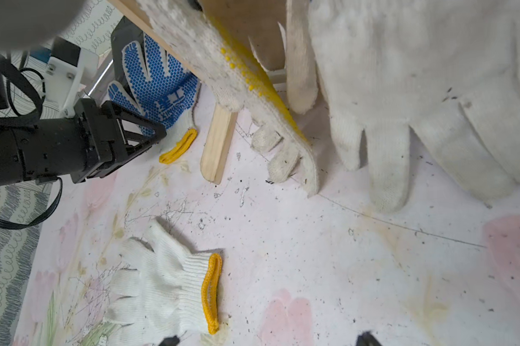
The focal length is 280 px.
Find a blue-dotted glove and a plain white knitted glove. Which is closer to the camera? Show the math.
Blue-dotted glove: at (164, 88), depth ≈ 39.4 cm
Plain white knitted glove: at (164, 305), depth ≈ 31.4 cm
Comparison: 31.4 < 39.4
Answer: plain white knitted glove
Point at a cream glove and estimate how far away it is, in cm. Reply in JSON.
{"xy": [226, 67], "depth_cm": 16.0}
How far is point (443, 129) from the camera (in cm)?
18.0
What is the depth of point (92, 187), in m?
0.543
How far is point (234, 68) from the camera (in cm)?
15.9
